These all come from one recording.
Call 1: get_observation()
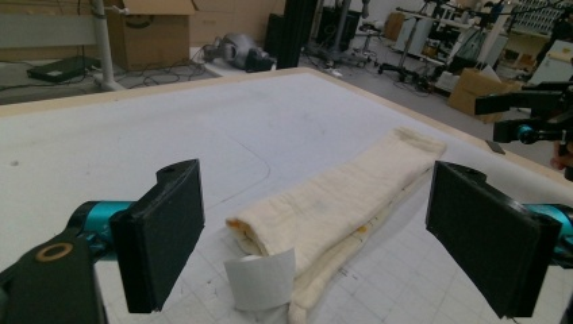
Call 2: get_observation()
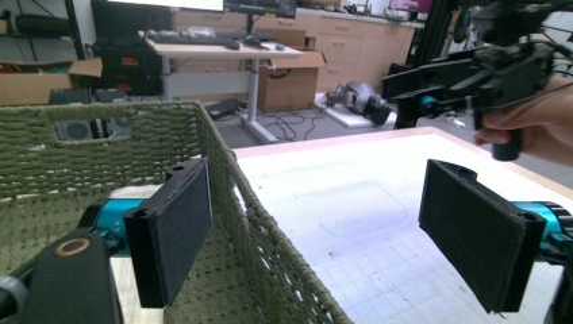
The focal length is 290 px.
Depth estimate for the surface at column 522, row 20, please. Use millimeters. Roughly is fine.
The depth is 231mm.
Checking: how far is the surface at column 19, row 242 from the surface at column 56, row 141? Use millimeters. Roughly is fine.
About 117mm apart.
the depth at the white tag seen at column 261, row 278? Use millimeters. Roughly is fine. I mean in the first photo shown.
172mm.
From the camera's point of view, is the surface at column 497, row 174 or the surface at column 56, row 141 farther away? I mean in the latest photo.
Probably the surface at column 497, row 174.
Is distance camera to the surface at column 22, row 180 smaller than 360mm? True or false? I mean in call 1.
true
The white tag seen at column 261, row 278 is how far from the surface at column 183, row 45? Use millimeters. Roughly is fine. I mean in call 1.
About 2516mm apart.
